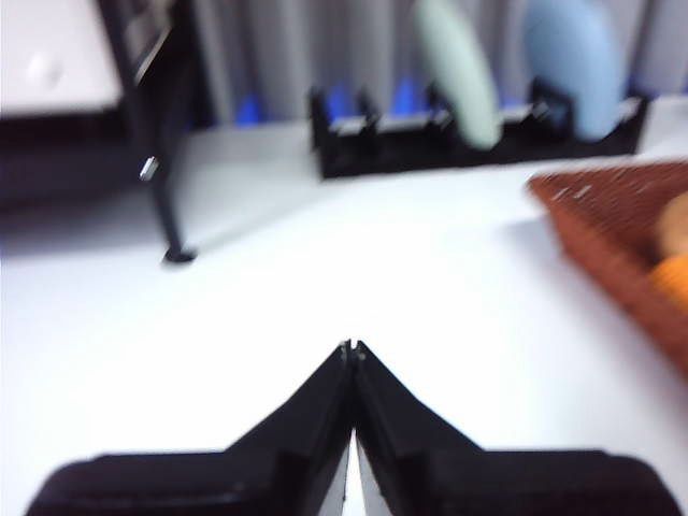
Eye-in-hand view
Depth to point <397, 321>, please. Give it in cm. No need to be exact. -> 37 cm
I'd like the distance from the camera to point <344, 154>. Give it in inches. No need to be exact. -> 23 in
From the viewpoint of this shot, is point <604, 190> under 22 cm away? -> no
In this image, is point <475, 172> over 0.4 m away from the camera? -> yes
